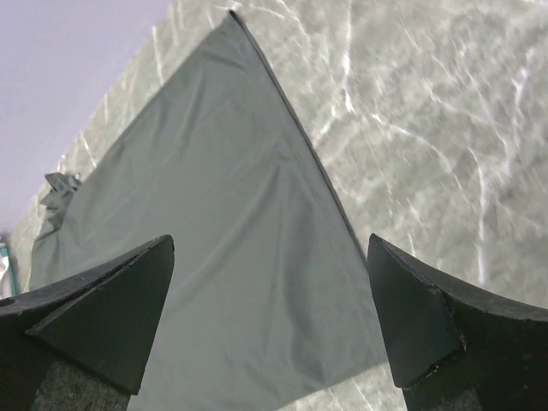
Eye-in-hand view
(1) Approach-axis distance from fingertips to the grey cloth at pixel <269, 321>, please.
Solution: The grey cloth at pixel <269, 321> lies ahead of the gripper tips, along the gripper axis, by 3.6 centimetres.
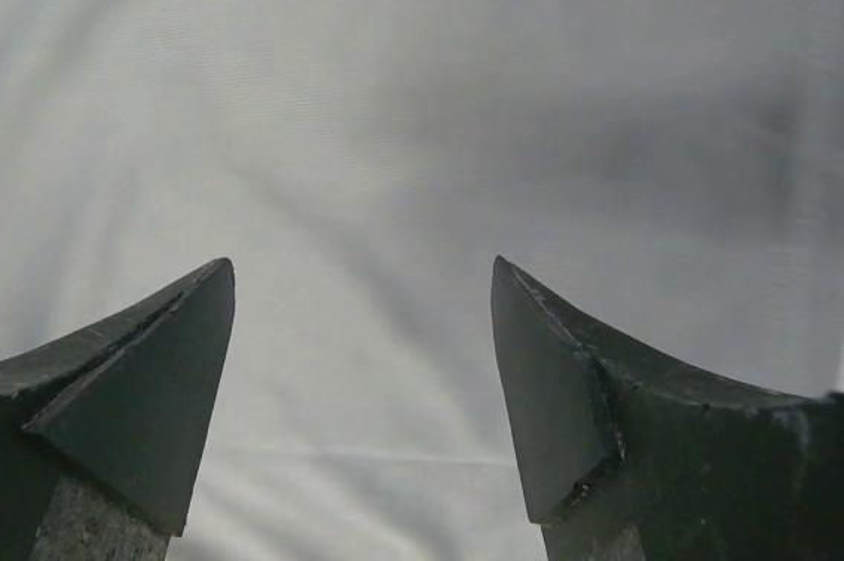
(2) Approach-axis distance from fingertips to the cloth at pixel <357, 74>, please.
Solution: The cloth at pixel <357, 74> lies ahead of the gripper tips, along the gripper axis, by 7.5 centimetres.
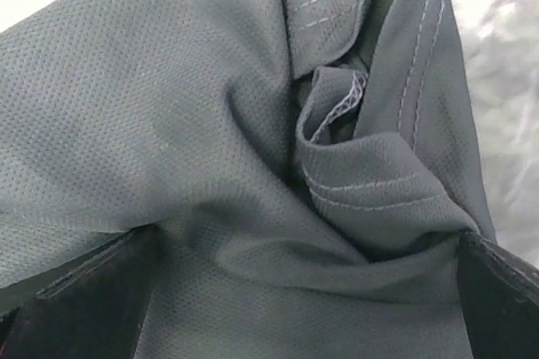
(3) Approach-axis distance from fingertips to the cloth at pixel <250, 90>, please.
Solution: The cloth at pixel <250, 90> lies ahead of the gripper tips, along the gripper axis, by 2.2 centimetres.
